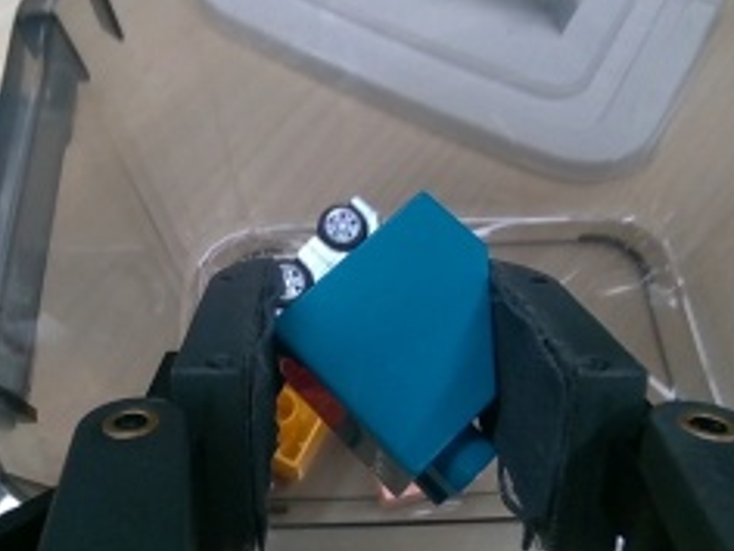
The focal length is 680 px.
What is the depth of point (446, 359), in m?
0.10
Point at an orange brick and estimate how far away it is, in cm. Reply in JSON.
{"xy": [293, 437], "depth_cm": 22.7}
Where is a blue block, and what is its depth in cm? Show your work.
Pixel: (393, 337)
Opposite edges: (342, 261), (478, 416)
Size in pixels = sqrt((478 - 342)**2 + (416 - 261)**2) = 206 px
Real size ~ 3.4 cm
Depth = focal length * real size / size in pixels = 680 * 3.4 / 206 = 11.2 cm
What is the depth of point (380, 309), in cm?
10.8
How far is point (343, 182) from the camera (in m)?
0.28
